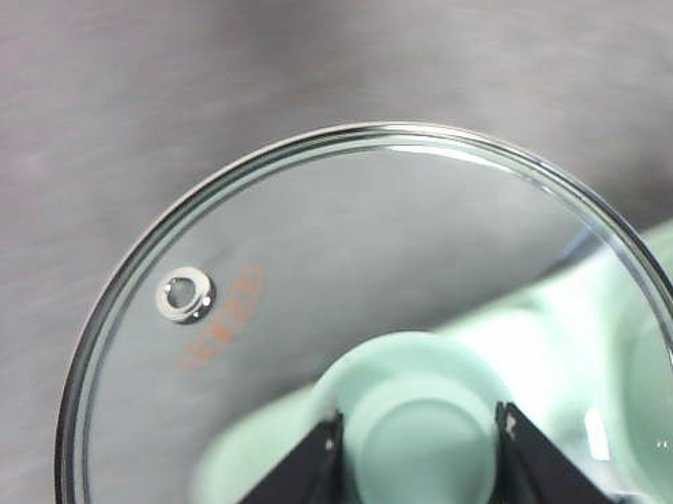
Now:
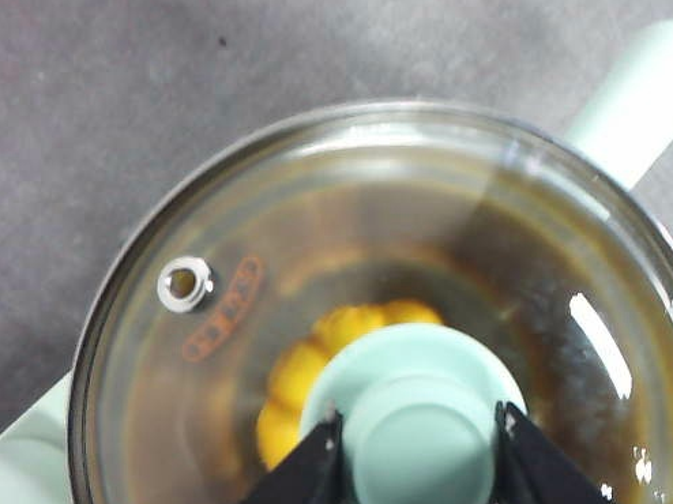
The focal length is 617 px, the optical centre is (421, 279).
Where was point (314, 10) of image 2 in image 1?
out of view
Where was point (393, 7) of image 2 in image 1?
out of view
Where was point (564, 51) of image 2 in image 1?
out of view
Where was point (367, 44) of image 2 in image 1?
out of view
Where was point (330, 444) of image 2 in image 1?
on the gripper
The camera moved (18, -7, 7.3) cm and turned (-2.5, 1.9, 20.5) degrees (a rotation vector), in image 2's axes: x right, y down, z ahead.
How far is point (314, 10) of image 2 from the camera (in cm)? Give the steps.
In image 1: out of view, so can't triangulate
Depth by eye ~ 31.2 cm
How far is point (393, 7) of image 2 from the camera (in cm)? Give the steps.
In image 1: out of view, so can't triangulate
Depth by eye ~ 31.6 cm
